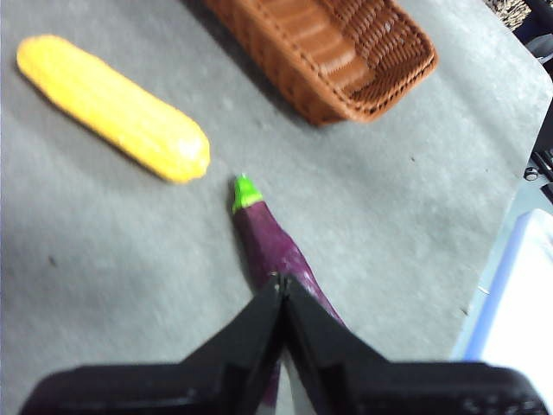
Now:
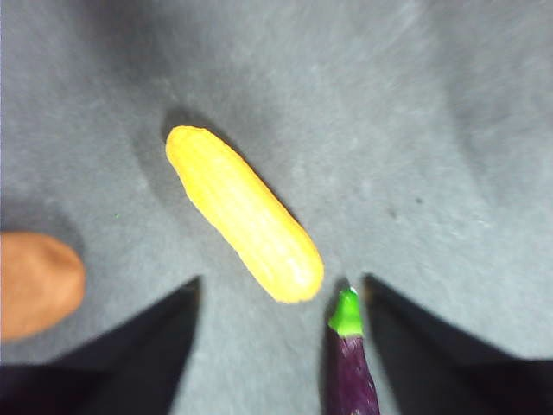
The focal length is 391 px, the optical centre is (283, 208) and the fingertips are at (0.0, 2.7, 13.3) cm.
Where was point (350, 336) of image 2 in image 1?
[253, 203]
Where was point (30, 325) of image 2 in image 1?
out of view
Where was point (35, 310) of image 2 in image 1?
out of view
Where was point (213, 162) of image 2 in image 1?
[72, 56]
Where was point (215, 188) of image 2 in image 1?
[79, 78]
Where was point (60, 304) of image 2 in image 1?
out of view
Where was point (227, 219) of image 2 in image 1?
[98, 103]
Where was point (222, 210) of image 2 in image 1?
[91, 96]
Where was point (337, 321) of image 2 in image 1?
[238, 200]
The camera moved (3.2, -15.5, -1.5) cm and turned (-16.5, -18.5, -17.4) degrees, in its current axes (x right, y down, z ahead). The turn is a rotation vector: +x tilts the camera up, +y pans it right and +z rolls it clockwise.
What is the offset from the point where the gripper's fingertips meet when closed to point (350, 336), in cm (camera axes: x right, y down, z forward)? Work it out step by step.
Match in image 1: (253, 203)
Lens distortion: small
With the camera's turn undone = (253, 203) rotated by (16.5, 18.5, 17.4) degrees = (403, 96)
Parallax in y = 96 - 336 = -240 px
Pixels from centre = 96 - 208 = -112 px
Depth = (focal length * move down - pixels from centre * move ahead) / parallax = (391 * (-15.5) - (-112) * (-1.5)) / (-240) = (-6060.5 - 168) / (-240) = -6228.5 / (-240) = 26.0 cm
Right of the camera = (x - centre x) * depth / focal length = (350 - 283) * 26.0 / 391 = 4.5 cm
Down from the camera = (y - centre y) * depth / focal length = (336 - 208) * 26.0 / 391 = 8.5 cm
Offset = (right, down, depth) - fingertips = (4.5, 8.5, 26.0) - (0.0, 2.7, 13.3) = (4.5, 5.8, 12.7) cm
Would closing now pinch that exact spot? no
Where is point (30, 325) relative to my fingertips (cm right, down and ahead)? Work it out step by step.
Match in image 1: out of view, so can't triangulate
Depth by eye: about 20.4 cm
Right of the camera = (x - centre x) * depth / focal length = (30 - 283) * 20.4 / 391 = -13.2 cm
Down from the camera = (y - centre y) * depth / focal length = (325 - 208) * 20.4 / 391 = 6.1 cm
Offset = (right, down, depth) - fingertips = (-13.2, 6.1, 20.4) - (0.0, 2.7, 13.3) = (-13.2, 3.4, 7.1) cm
Would closing now pinch that exact spot? no
